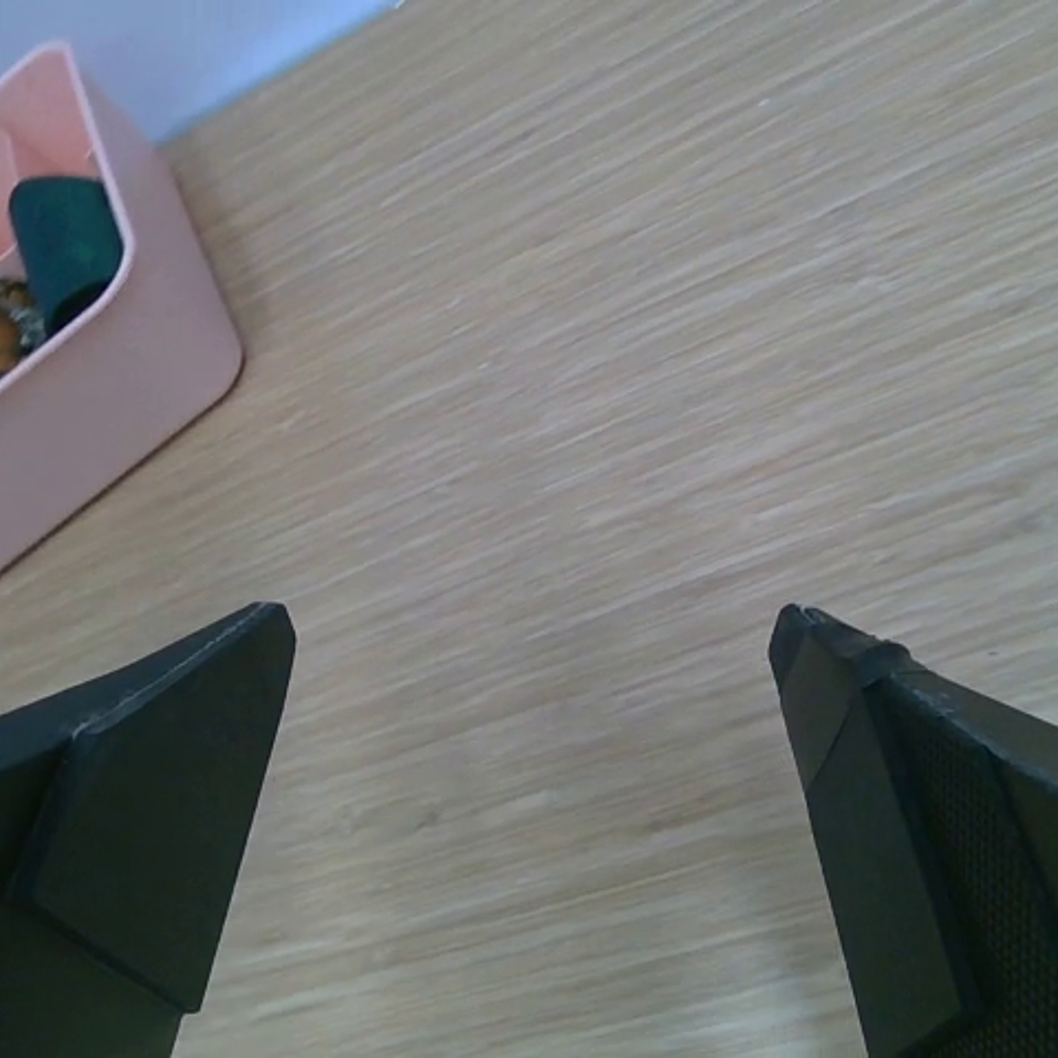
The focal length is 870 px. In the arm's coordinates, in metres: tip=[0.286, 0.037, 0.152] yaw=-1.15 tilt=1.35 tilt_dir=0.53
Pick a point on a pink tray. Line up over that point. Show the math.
Pink tray: pixel (150, 358)
Going straight down, the gripper lands at: (724, 769)
Gap right in the picture ≈ -0.225 m
Gap up in the picture ≈ 0.182 m
Picture right, in the arm's axes = (cos(yaw), sin(yaw)) = (cos(-1.15), sin(-1.15)) = (0.408, -0.913)
Picture up, in the arm's axes = (-sin(yaw), cos(yaw)) = (0.913, 0.408)
Move = gap right · picture right + gap up · picture up = -0.225 · (0.408, -0.913) + 0.182 · (0.913, 0.408) = (0.074, 0.280) m
New position = tip + move = (0.286, 0.037) + (0.074, 0.280) = (0.360, 0.317) m
Distance to move = √(0.074² + 0.280²) = 0.290 m
Lined up to begin with (within 0.02 m)? 0.290 ≥ 0.02, so no
